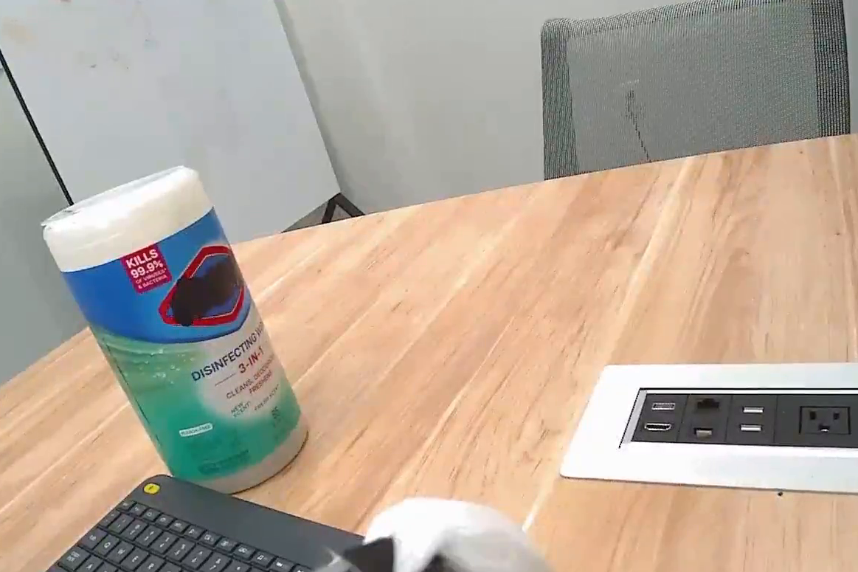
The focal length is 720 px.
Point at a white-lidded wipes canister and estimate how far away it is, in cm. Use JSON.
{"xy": [144, 253], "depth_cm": 42.4}
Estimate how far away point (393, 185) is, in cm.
311.6
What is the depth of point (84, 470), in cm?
61.4
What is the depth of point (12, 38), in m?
1.875
